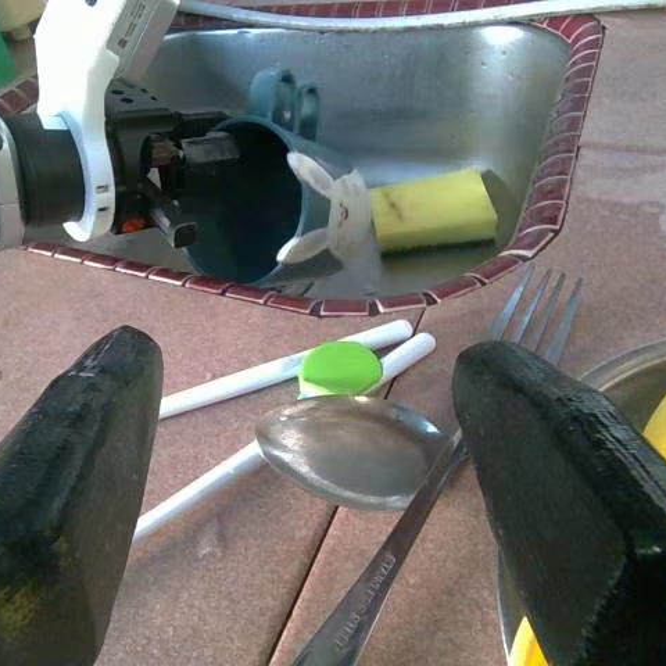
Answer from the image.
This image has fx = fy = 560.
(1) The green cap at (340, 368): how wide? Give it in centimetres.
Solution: 2.6
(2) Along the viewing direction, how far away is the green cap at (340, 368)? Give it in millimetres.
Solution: 177
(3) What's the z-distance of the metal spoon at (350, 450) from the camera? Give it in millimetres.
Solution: 154
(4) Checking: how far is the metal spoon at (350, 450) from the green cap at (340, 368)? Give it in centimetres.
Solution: 3.1
